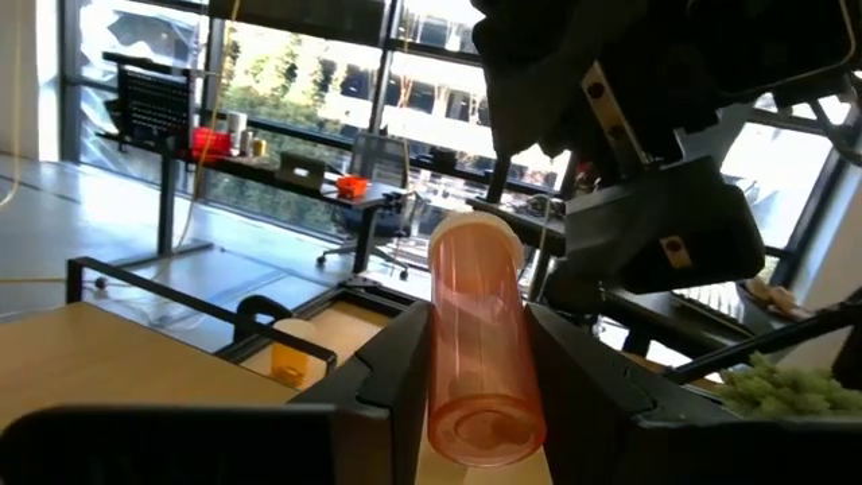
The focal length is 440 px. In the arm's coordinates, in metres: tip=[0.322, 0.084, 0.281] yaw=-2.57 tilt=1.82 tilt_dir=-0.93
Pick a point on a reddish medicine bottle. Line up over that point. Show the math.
Reddish medicine bottle: pixel (480, 336)
Where the gripper would land: (474, 323)
Offset right in the picture ≈ -0.001 m
Offset up in the picture ≈ -0.014 m
Picture right, in the arm's axes = (cos(yaw), sin(yaw)) = (cos(-2.57), sin(-2.57)) = (-0.841, -0.541)
Picture up, in the arm's axes = (-sin(yaw), cos(yaw)) = (0.541, -0.841)
Move = offset right × picture right + offset up × picture up = -0.001 × (-0.841, -0.541) + (-0.014) × (0.541, -0.841) = (-0.007, 0.012) m
Target = tip + move = (0.322, 0.084) + (-0.007, 0.012) = (0.315, 0.096) m
Length of the move = √((-0.007)² + 0.012²) = 0.014 m
Already lined up (within 0.02 m)? 0.014 < 0.02, so yes
